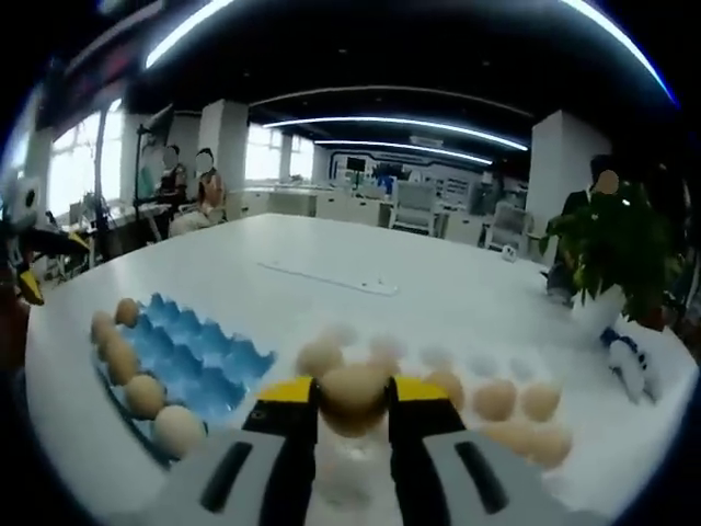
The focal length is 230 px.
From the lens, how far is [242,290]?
0.355m

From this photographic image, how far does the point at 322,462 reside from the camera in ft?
0.346

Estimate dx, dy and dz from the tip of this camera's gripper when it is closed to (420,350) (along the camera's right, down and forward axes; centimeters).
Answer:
(5.7, 2.7, 9.3)

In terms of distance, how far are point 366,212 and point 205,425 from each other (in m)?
2.539

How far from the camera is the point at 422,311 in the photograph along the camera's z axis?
0.353 meters

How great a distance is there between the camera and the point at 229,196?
3.250 m

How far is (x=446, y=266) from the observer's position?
0.571m

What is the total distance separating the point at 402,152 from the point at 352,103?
2.424 metres

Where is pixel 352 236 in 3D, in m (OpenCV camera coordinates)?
(-0.004, -0.117, 0.775)

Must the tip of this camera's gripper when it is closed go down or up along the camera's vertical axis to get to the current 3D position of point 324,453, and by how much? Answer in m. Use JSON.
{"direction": "down", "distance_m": 0.062}

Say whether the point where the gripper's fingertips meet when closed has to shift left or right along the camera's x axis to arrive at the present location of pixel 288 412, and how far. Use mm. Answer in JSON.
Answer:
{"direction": "left", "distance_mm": 35}

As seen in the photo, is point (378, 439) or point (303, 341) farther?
point (303, 341)

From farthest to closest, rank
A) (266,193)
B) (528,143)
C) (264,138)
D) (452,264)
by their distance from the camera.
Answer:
(264,138)
(528,143)
(266,193)
(452,264)

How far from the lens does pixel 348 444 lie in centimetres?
12.1

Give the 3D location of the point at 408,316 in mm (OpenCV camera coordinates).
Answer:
(82, 69, 336)

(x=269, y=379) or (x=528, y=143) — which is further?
(x=528, y=143)

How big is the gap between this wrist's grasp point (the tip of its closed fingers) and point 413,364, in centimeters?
9.0

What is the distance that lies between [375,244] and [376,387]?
24.20 inches

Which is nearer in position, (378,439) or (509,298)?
(378,439)

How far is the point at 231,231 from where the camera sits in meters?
0.718

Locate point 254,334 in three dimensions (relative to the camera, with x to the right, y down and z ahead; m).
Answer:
(-0.122, 0.079, 0.258)

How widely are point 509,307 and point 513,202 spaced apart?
5.956m

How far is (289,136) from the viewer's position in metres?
5.351

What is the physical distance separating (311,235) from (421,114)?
453.5cm

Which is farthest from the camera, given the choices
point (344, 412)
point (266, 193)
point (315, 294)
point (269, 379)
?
point (266, 193)

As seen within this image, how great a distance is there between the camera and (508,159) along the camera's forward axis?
4659 millimetres

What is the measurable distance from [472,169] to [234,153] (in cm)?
583.6
